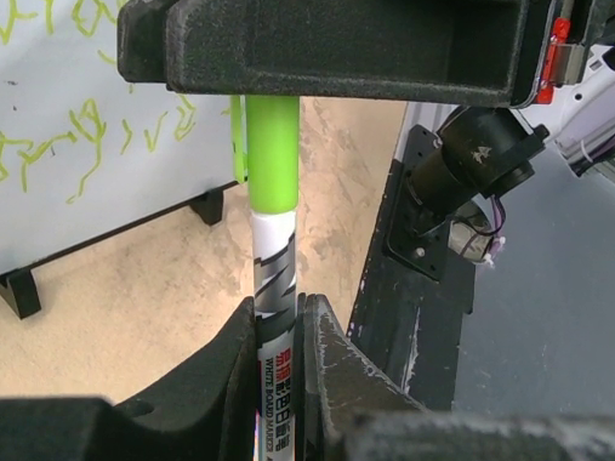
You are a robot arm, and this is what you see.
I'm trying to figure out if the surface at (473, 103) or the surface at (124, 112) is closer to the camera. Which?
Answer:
surface at (473, 103)
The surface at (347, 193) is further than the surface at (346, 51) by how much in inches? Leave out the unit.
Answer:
16.4
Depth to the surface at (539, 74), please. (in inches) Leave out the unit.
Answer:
4.6
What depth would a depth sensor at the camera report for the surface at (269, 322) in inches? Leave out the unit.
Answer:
4.5
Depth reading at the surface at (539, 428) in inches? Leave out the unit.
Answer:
1.3
